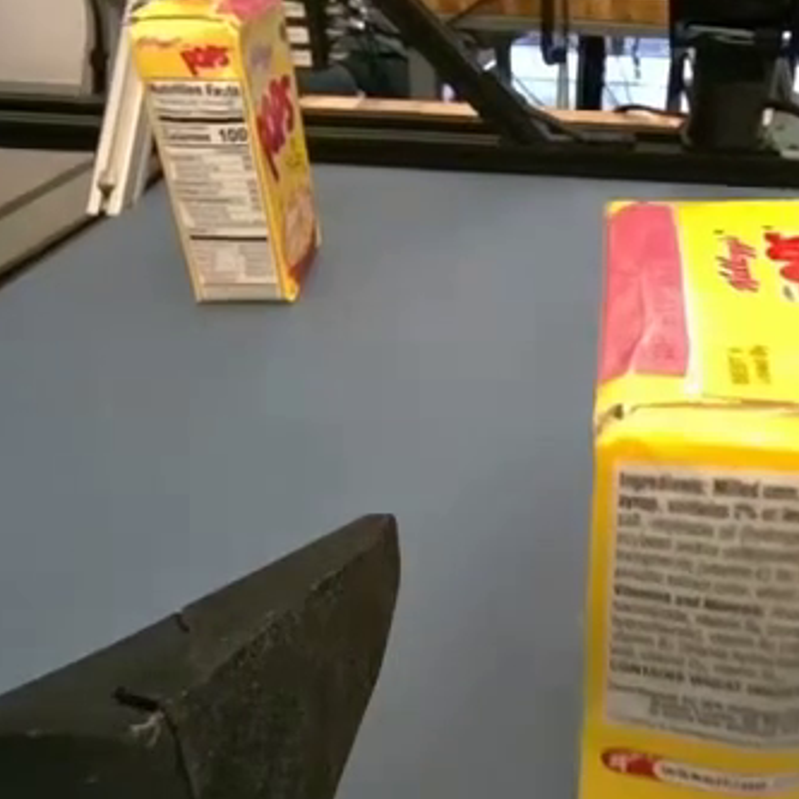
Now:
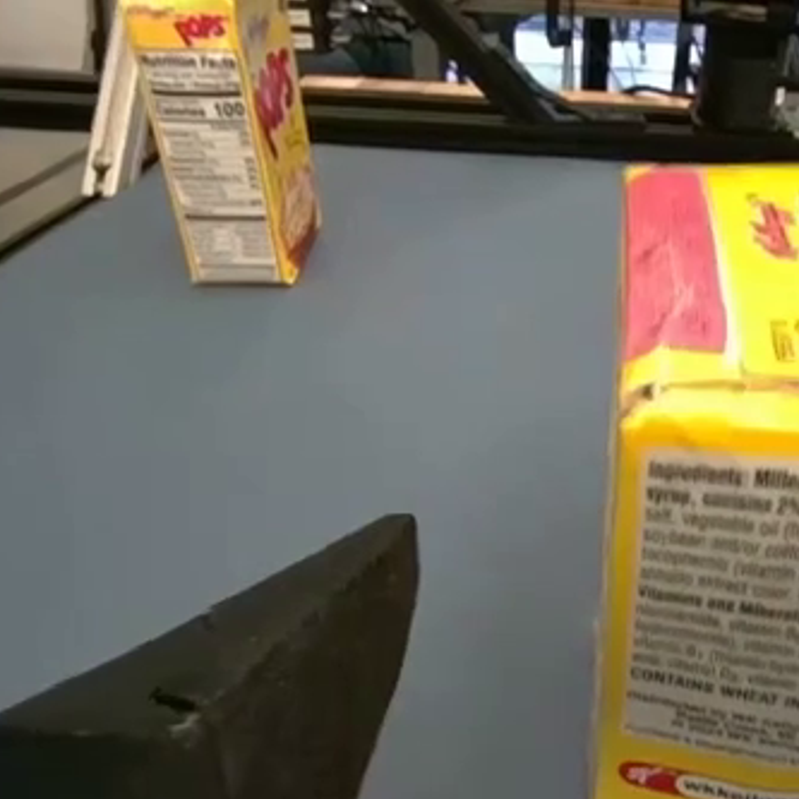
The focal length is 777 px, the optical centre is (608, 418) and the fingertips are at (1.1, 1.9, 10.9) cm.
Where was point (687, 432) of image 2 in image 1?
[651, 447]
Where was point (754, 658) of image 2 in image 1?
[719, 650]
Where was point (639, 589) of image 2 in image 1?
[614, 587]
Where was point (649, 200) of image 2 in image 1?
[626, 234]
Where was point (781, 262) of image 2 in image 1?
[741, 294]
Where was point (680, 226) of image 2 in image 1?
[652, 260]
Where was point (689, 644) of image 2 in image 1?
[661, 637]
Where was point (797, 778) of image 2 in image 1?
[763, 762]
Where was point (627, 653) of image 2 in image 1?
[606, 647]
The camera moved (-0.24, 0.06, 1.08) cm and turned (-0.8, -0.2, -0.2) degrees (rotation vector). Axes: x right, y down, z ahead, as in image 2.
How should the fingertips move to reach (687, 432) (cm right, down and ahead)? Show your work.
Match in image 1: (651, 447)
Lens distortion: small
With the camera's turn undone = (651, 447) rotated by (0.8, 0.2, 0.2) degrees = (654, 436)
Disparity in x = 654 − 687 = -33 px
Pixels from centre = 654 − 608 = 46 px
Depth = (focal length × move right − pixels from centre × move ahead) ÷ disparity = (777 × (-0.24) − 46 × 1.08) ÷ (-33) = (-186.48 − 49.68) ÷ (-33) = -236.16 ÷ (-33) = 7.2 cm
Right of the camera = (x − centre x) × depth ÷ focal length = (687 − 608) × 7.2 ÷ 777 = 0.7 cm
Down from the camera = (y − centre y) × depth ÷ focal length = (432 − 418) × 7.2 ÷ 777 = 0.1 cm
Offset = (right, down, depth) − fingertips = (0.7, 0.1, 7.2) − (1.1, 1.9, 10.9) = (-0.4, -1.8, -3.7) cm
Between the fingers? no
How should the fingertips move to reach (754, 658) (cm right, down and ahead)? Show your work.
Match in image 1: (719, 650)
Lens distortion: small
With the camera's turn undone = (719, 650) rotated by (0.8, 0.2, 0.2) degrees = (721, 639)
Disparity in x = 721 − 754 = -33 px
Pixels from centre = 721 − 608 = 113 px
Depth = (focal length × move right − pixels from centre × move ahead) ÷ disparity = (777 × (-0.24) − 113 × 1.08) ÷ (-33) = (-186.48 − 122.04) ÷ (-33) = -308.52 ÷ (-33) = 9.3 cm
Right of the camera = (x − centre x) × depth ÷ focal length = (754 − 608) × 9.3 ÷ 777 = 1.7 cm
Down from the camera = (y − centre y) × depth ÷ focal length = (658 − 418) × 9.3 ÷ 777 = 2.9 cm
Offset = (right, down, depth) − fingertips = (1.7, 2.9, 9.3) − (1.1, 1.9, 10.9) = (0.6, 1.0, -1.6) cm
Between the fingers? yes
